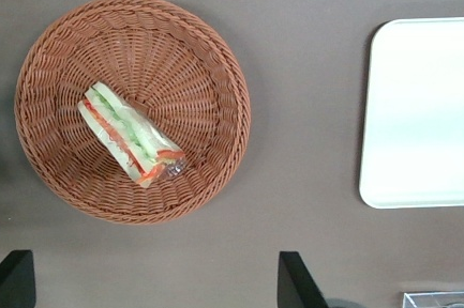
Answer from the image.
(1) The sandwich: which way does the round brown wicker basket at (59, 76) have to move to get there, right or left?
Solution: Right
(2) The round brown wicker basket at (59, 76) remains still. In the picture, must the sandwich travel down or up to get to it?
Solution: Up
